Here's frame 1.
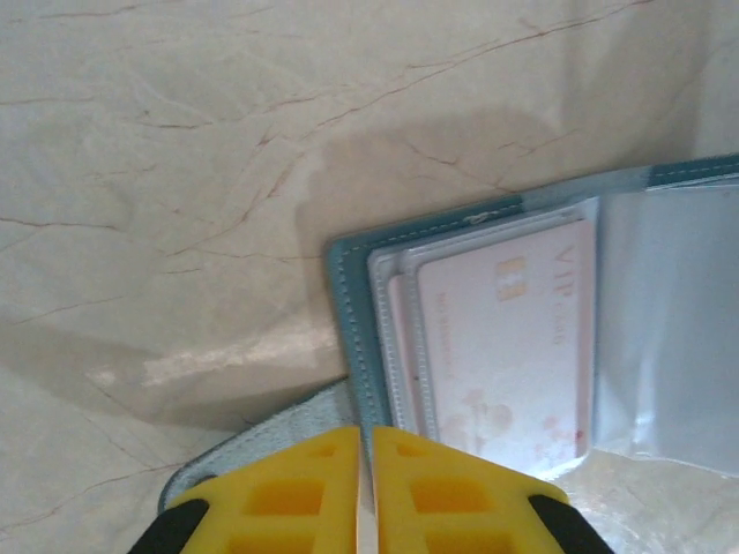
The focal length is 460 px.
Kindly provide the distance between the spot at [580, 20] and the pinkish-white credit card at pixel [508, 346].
9 centimeters
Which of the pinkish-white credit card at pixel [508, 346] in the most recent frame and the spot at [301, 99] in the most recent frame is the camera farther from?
the pinkish-white credit card at pixel [508, 346] in the most recent frame
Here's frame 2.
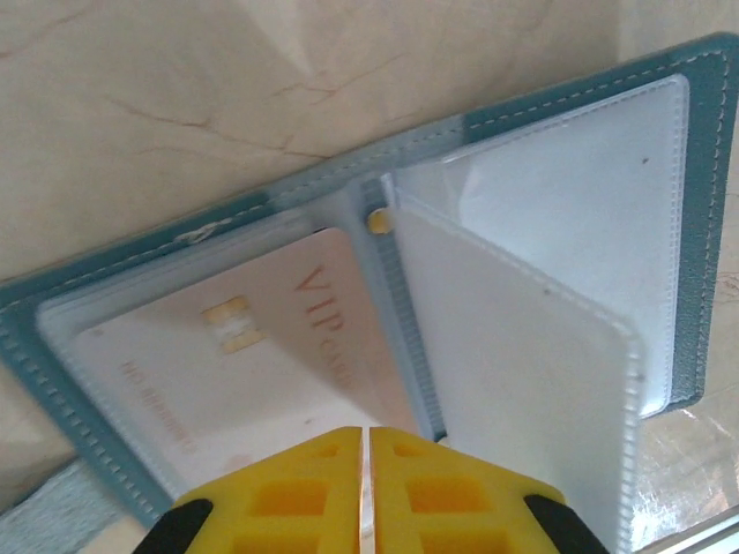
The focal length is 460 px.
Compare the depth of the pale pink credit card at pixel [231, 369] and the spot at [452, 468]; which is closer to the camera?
the spot at [452, 468]
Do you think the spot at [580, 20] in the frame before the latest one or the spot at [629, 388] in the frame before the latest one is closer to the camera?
the spot at [580, 20] in the frame before the latest one
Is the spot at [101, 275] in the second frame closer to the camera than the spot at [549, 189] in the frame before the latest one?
yep
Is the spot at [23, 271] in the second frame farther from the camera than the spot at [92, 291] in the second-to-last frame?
nope
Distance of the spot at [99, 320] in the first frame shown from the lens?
11 centimeters
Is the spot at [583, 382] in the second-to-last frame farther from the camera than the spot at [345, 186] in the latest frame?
yep
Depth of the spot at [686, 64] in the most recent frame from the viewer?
9 centimeters
